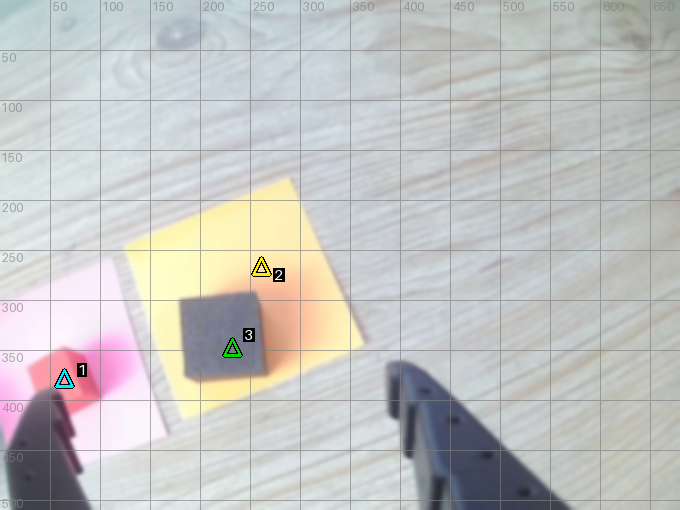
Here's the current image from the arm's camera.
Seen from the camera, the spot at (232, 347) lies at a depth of 30.2cm.
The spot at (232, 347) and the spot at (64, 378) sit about 14.7cm from each other.
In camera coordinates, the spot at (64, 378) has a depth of 30.9cm.
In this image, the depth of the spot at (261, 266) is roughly 35.7cm.
